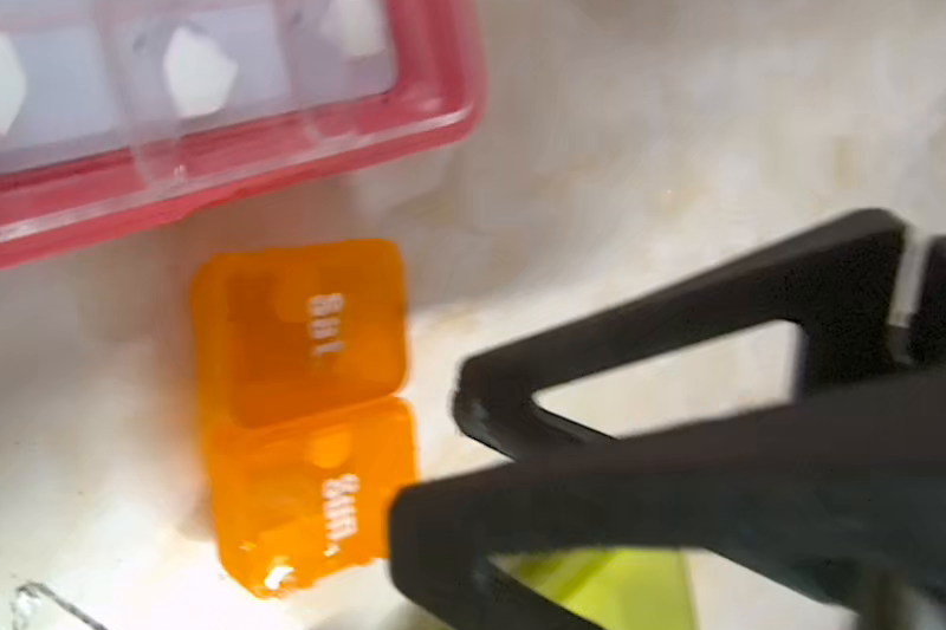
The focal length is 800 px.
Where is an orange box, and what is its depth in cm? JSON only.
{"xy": [303, 317], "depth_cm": 14.4}
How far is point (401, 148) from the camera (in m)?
0.159
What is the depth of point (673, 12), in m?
0.244
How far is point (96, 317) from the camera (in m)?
0.141
